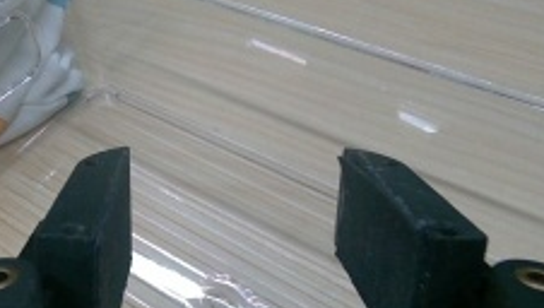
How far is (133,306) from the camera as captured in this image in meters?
0.20

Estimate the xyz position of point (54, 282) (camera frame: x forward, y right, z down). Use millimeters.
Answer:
(69, -30, 18)

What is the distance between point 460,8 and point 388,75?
0.09m

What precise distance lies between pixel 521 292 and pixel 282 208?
0.17 meters

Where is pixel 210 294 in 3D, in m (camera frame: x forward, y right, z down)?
(0.202, -0.024, 0.055)

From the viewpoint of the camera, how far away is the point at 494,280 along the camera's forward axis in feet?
0.24

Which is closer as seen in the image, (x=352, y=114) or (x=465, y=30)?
(x=352, y=114)

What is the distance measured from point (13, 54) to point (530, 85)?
269 mm

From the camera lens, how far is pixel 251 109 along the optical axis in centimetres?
27.8

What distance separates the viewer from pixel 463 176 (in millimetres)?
255

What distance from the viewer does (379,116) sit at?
28.0 cm

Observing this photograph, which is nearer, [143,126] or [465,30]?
[143,126]

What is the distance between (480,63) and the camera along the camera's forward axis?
316mm

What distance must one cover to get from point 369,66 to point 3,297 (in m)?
0.27

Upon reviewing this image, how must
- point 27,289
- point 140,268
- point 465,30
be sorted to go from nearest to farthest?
point 27,289 < point 140,268 < point 465,30

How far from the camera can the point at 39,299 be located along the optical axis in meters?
0.06

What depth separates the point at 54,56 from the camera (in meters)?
0.26
